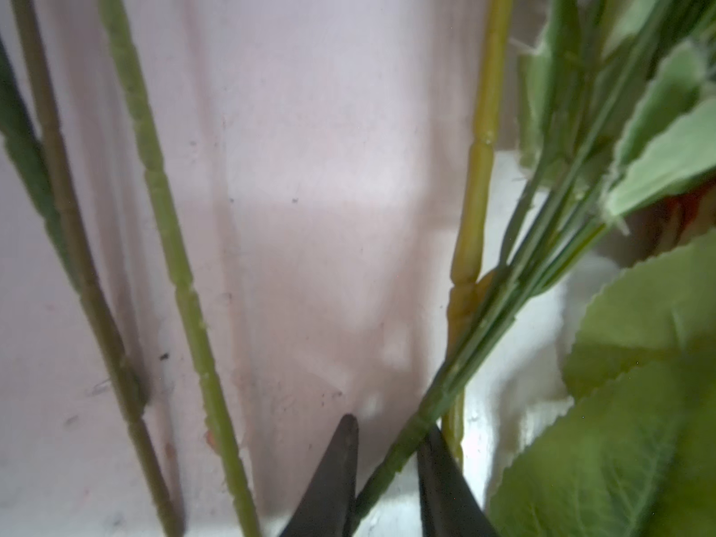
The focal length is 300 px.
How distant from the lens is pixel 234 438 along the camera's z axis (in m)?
0.099

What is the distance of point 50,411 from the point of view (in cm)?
9.7

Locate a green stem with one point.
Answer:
(466, 354)

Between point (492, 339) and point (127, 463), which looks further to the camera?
point (127, 463)

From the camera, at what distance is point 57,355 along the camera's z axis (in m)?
0.096

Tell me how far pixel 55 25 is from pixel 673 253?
174mm

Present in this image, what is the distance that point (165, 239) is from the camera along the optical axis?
0.310 feet

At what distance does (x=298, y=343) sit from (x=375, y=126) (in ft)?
0.225

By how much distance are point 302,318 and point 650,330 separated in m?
0.099

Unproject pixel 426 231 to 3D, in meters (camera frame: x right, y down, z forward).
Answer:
(0.023, -0.012, 0.097)

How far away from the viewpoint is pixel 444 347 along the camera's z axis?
3.93 inches

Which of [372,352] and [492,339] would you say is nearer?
[492,339]

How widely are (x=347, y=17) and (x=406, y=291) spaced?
8.2 centimetres

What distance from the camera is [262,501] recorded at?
10.0cm

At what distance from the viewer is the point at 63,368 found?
9.6 centimetres

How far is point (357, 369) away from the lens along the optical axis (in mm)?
99

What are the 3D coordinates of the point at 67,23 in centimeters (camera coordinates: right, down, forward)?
(-7.9, -6.3, 9.0)
